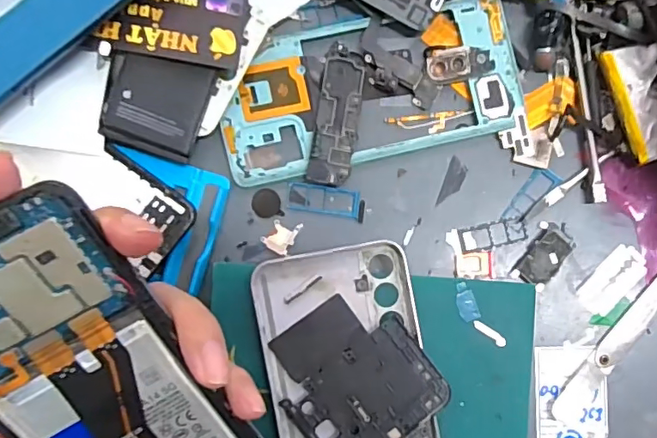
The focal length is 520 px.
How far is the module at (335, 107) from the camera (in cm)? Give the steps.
Endpoints: (346, 48), (326, 186)
Actual size ≈ 7.5 cm
Size in pixels = sqrt((346 - 326)^2 + (186 - 48)^2) = 139 px
Distance from the camera = focal length * actual size / size in pixels = 520 * 7.5 / 139 = 28.1 cm
